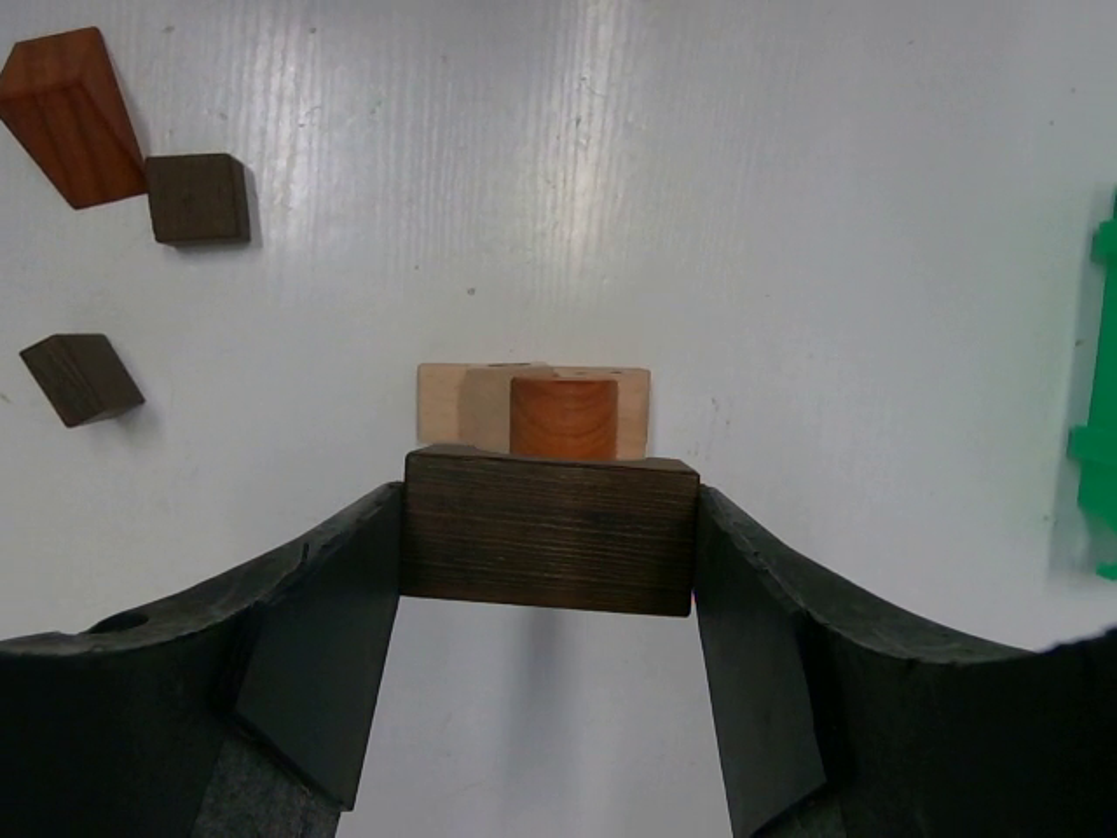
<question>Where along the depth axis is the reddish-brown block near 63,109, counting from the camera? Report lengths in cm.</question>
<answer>22.4</answer>
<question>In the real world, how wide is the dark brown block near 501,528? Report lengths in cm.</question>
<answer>2.9</answer>
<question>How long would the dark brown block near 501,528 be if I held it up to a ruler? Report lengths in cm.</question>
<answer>5.8</answer>
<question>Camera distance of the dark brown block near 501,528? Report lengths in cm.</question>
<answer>13.6</answer>
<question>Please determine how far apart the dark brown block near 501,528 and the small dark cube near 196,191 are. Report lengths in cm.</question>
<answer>18.9</answer>
